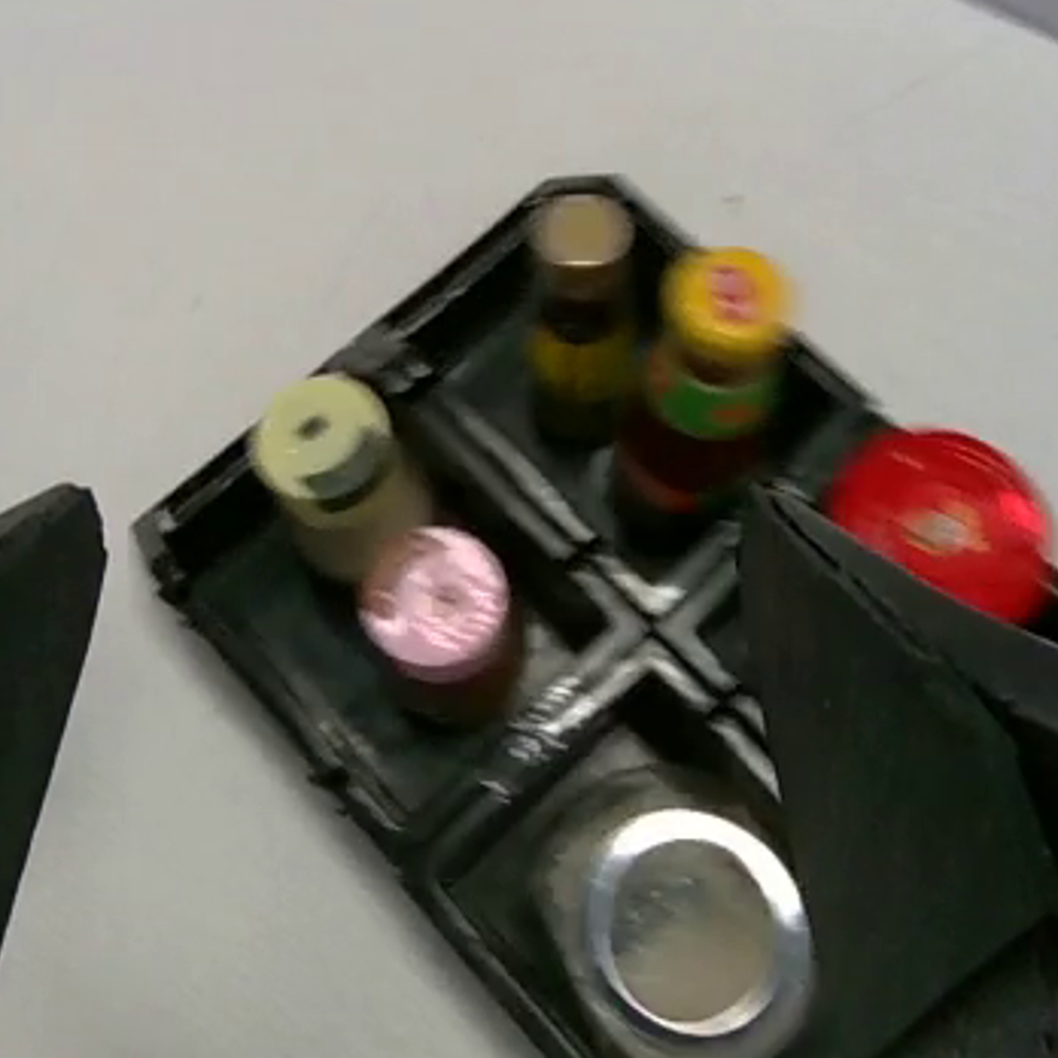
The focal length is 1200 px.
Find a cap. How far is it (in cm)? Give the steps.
Position in the image: (931, 497)
Endpoints: (860, 451), (1047, 571)
Span in pixels = √((1047 − 860)² + (571 − 451)²) = 222 px
True span ≈ 6.5 cm
Distance from the camera = focal length × true span ÷ span in pixels = 1200 × 6.5 ÷ 222 = 35.1 cm
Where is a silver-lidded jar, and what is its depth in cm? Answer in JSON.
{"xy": [673, 913], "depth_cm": 35.6}
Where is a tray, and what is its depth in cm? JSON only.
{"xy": [633, 679], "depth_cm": 41.2}
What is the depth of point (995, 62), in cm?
59.0
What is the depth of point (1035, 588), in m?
0.360
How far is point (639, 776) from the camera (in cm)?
44.5
